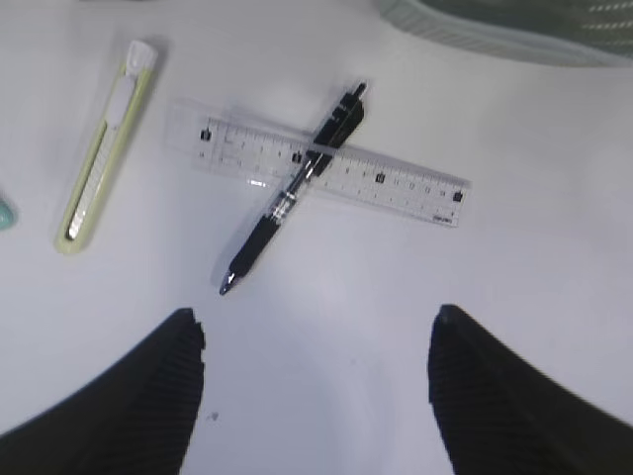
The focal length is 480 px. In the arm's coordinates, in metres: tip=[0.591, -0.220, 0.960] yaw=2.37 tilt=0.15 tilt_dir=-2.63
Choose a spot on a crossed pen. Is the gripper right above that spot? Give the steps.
Crossed pen: at (289, 193)
Going straight down, the gripper lands at: (296, 185)
Gap right in the picture ≈ -0.004 m
Gap up in the picture ≈ -0.004 m
Picture right, in the arm's axes = (cos(yaw), sin(yaw)) = (cos(2.37), sin(2.37)) = (-0.717, 0.697)
Picture up, in the arm's axes = (-sin(yaw), cos(yaw)) = (-0.697, -0.717)
Move = gap right · picture right + gap up · picture up = -0.004 · (-0.717, 0.697) + (-0.004) · (-0.697, -0.717) = (0.006, 0.000) m
Target = tip + move = (0.591, -0.220) + (0.006, 0.000) = (0.597, -0.220) m
Length of the move = √(0.006² + 0.000²) = 0.006 m
Lined up (within 0.02 m)? 0.006 < 0.02, so yes
